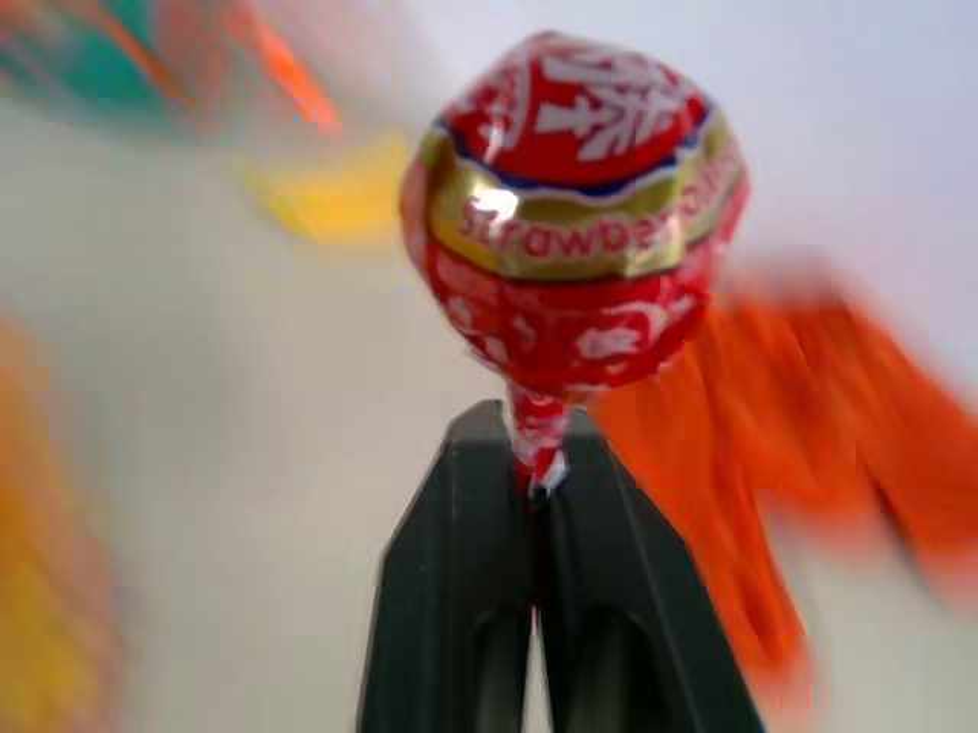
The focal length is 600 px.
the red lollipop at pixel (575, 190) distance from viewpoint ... 6 cm
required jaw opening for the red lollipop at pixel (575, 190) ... 4 cm
